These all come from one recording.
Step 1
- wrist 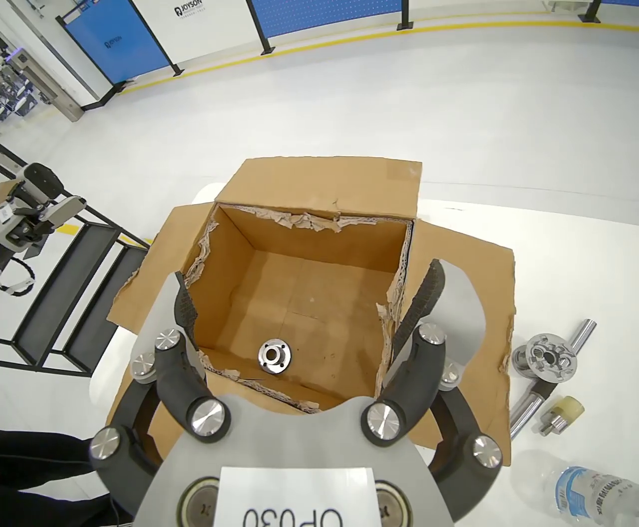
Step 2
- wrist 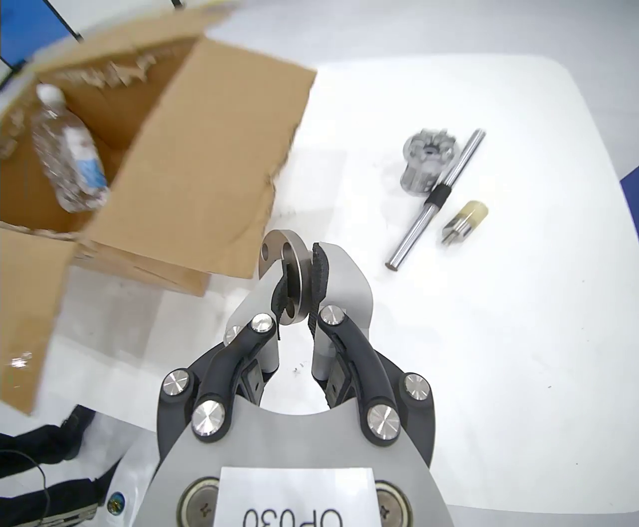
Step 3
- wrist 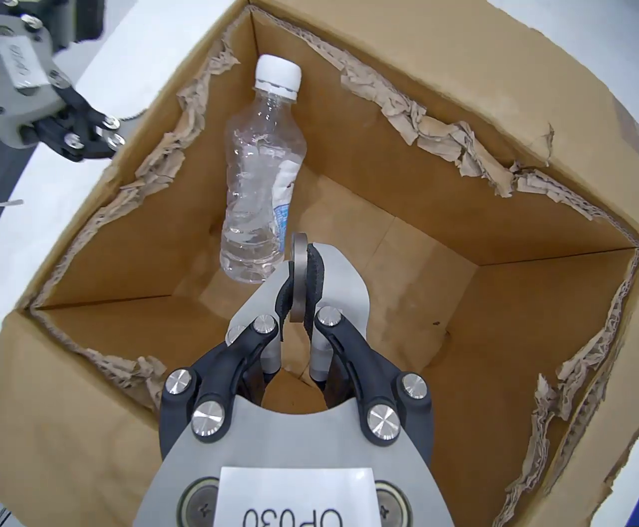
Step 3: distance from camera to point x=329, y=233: 0.40m.
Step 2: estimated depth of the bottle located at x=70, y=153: 0.33m.
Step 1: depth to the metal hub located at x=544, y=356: 0.27m.
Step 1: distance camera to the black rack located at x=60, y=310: 1.04m.
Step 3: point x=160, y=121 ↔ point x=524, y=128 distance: 0.25m.
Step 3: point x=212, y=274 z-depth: 0.40m.
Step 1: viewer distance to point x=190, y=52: 2.82m.
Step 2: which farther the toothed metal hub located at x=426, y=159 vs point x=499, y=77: Point x=499, y=77.
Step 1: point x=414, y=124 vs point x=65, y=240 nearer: Point x=414, y=124.
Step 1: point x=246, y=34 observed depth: 2.49m.
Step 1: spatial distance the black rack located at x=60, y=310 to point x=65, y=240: 1.31m.
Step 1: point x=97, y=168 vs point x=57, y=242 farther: Point x=97, y=168.
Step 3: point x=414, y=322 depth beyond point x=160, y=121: 0.22m.
